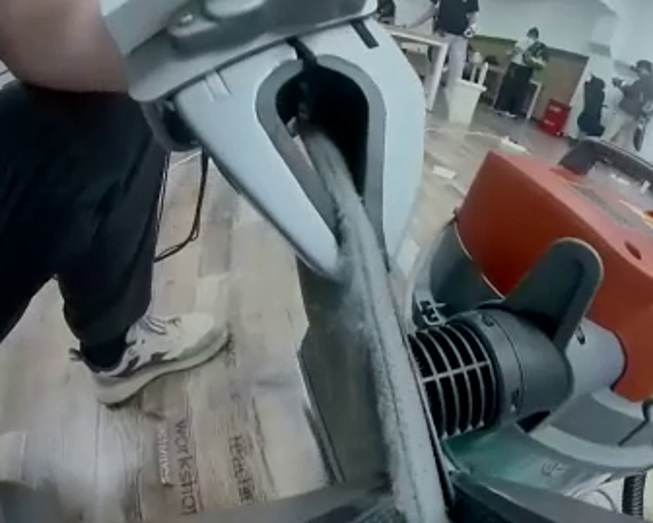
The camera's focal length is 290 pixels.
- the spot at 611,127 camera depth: 279.5cm
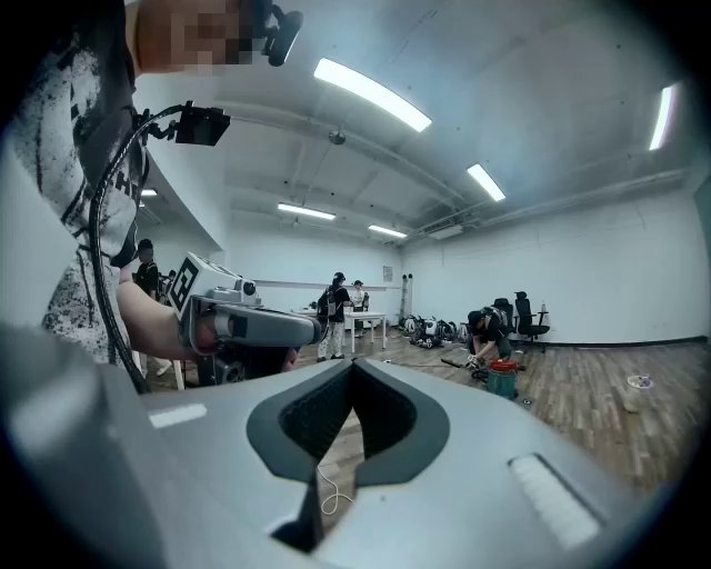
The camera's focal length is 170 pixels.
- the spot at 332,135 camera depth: 154.6cm
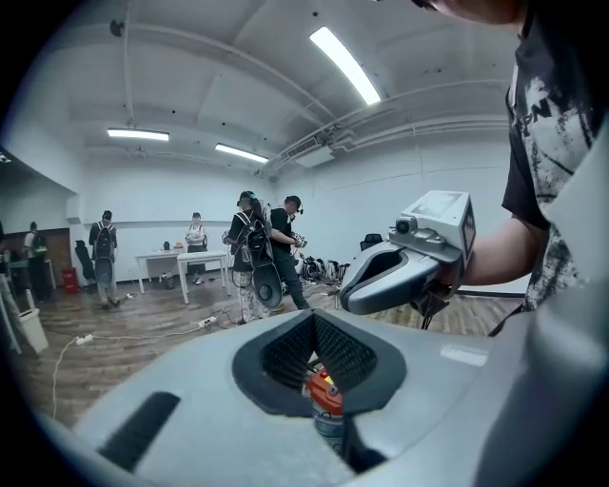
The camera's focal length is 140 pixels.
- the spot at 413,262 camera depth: 13.3cm
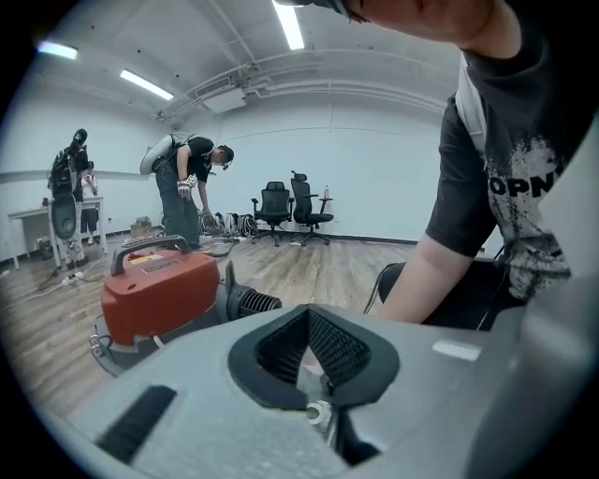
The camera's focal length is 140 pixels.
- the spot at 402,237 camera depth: 242.4cm
